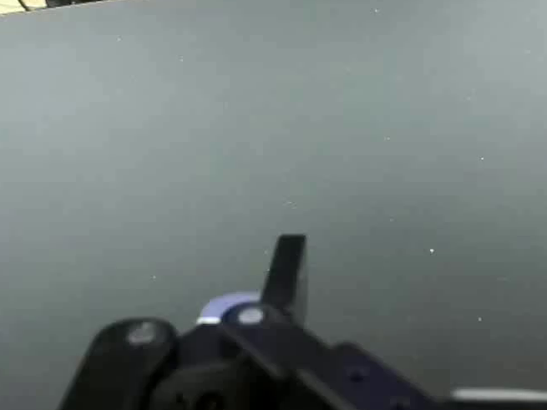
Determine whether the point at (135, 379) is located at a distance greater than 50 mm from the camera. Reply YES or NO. YES.
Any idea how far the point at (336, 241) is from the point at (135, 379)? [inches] About 14.1 in.
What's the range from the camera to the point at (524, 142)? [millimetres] About 417 mm.
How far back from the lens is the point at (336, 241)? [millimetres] About 453 mm.
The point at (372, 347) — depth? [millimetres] About 449 mm.
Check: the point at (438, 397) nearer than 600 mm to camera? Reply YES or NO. YES.
